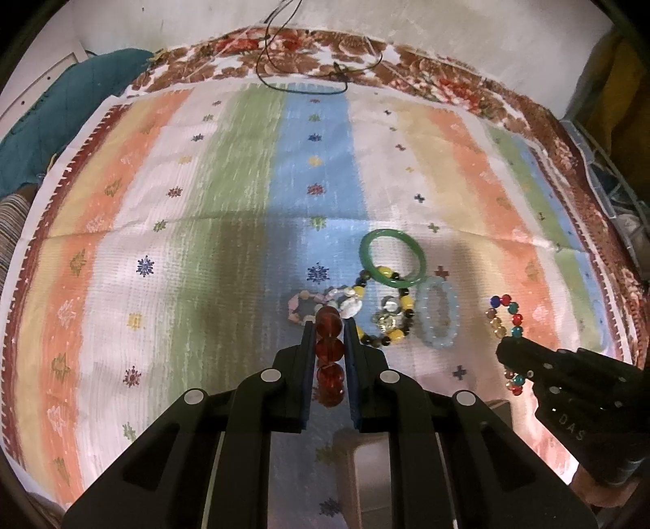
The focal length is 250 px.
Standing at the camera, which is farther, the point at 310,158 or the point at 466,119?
the point at 466,119

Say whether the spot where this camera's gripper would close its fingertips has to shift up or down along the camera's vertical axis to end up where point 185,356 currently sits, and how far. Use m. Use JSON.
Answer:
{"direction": "down", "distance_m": 0.044}

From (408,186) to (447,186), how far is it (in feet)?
0.239

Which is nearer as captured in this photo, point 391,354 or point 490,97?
point 391,354

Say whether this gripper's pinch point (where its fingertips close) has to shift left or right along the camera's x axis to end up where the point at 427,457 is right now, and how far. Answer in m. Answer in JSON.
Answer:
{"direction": "right", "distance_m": 0.024}

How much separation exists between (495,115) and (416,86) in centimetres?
28.3

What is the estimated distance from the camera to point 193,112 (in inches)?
13.77

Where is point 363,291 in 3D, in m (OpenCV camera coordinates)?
(0.034, 0.023, 0.245)

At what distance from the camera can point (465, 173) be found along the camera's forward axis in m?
0.369

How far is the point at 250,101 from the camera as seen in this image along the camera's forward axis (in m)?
0.380

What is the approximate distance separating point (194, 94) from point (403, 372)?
2.027ft

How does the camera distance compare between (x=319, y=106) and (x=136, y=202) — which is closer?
(x=136, y=202)

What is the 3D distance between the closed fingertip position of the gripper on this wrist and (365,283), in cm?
12.5

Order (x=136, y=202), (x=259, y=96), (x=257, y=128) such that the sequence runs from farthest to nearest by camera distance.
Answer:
(x=259, y=96)
(x=257, y=128)
(x=136, y=202)

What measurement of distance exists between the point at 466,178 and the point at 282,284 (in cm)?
35.2

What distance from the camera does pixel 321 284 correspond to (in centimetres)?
24.5

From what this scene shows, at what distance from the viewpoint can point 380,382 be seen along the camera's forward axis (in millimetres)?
72

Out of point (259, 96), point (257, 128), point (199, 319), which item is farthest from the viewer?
point (259, 96)

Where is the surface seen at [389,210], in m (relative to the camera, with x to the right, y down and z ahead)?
(0.074, -0.071, 0.296)

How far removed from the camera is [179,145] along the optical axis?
30.8cm

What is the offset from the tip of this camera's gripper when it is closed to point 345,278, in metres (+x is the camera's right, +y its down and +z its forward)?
(0.016, -0.025, 0.120)

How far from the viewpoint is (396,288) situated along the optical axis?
0.253m

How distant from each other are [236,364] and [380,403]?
6.47 inches

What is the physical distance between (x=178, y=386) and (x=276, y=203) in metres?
0.222

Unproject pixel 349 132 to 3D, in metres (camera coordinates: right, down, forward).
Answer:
(0.033, -0.221, 0.365)

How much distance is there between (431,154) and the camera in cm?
37.6

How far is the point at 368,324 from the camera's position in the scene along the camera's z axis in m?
0.232
